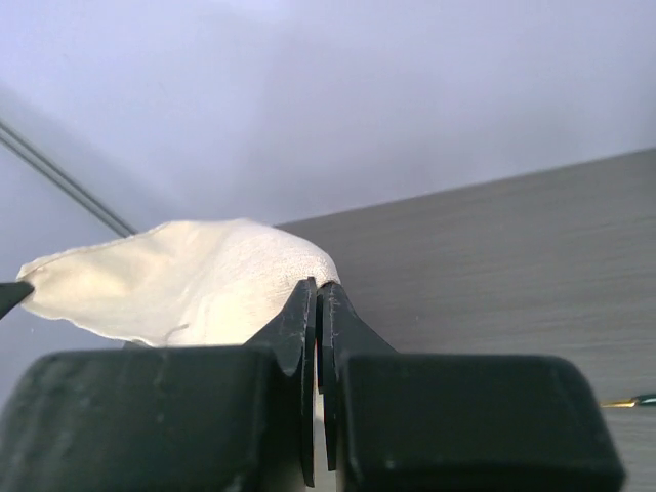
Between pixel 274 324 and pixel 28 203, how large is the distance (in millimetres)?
975

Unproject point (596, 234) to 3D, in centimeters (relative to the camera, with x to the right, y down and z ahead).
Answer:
(39.6, -1.7, 59.1)

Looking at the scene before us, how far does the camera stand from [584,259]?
57.5 cm

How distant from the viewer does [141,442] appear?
3.0 centimetres

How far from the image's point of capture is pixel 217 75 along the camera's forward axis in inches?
25.12

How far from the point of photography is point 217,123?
715 millimetres

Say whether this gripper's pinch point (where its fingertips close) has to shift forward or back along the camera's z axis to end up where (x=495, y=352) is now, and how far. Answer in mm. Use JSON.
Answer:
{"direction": "forward", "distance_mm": 401}

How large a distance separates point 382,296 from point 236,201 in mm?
390

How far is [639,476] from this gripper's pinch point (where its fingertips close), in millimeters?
471

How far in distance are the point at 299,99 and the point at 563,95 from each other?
39.4cm

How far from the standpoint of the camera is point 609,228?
58.8 cm

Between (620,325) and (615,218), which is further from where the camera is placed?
(615,218)

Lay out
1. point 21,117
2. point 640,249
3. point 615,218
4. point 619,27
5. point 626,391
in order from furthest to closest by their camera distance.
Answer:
point 21,117, point 615,218, point 640,249, point 619,27, point 626,391

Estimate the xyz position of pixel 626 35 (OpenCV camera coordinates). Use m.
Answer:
(0.374, -0.265, 0.501)

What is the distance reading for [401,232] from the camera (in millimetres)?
760

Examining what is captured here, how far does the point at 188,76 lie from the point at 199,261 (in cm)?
46.2

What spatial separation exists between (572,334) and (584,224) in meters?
0.19

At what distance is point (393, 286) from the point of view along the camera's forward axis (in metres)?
0.69

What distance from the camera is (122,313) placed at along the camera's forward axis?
351 mm

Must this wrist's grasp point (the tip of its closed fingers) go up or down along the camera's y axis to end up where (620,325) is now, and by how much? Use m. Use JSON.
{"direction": "down", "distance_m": 0.083}

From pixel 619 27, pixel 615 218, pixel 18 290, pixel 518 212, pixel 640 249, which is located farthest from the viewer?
pixel 518 212

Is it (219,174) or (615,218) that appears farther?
(219,174)

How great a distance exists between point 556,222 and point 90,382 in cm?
71.0

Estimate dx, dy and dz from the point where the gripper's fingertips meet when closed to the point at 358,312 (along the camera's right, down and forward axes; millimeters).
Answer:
(52, 97, 542)

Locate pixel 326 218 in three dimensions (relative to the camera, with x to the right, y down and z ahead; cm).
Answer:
(-0.7, -5.8, 87.9)

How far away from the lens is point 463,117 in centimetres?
62.8
